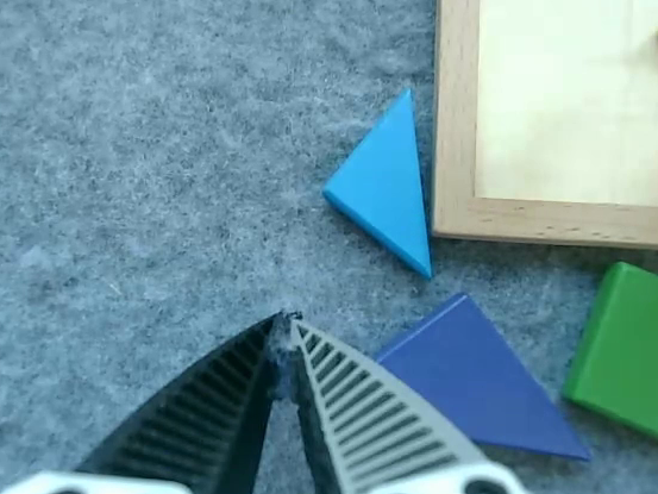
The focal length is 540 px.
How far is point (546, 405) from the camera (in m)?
0.12
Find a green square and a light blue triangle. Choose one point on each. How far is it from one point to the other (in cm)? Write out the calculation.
Green square: at (638, 352), depth ≈ 11.9 cm
Light blue triangle: at (387, 192), depth ≈ 12.7 cm
Difference across the image ≈ 6.5 cm
Depth difference = 12.7 − 11.9 = 0.8 cm
Distance = √(difference across the image² + depth difference²) = √(6.5² + 0.8²) = 6.5 cm
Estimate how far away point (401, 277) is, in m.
0.13
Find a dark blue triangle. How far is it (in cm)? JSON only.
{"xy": [475, 376], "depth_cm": 11.9}
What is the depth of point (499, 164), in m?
0.13
